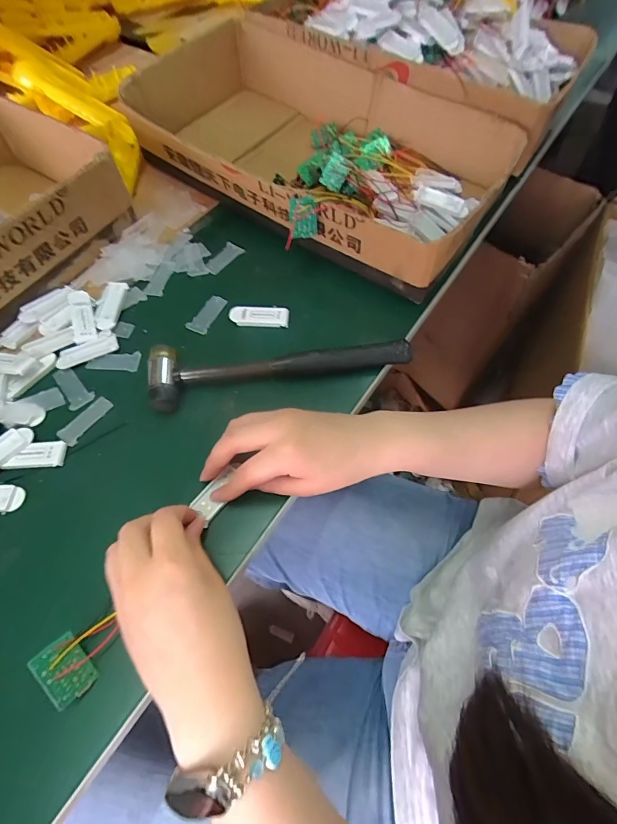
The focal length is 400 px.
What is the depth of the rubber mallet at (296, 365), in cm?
37.2
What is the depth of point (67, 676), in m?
0.252
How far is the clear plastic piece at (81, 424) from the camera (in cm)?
34.9
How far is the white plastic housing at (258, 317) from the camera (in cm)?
40.7
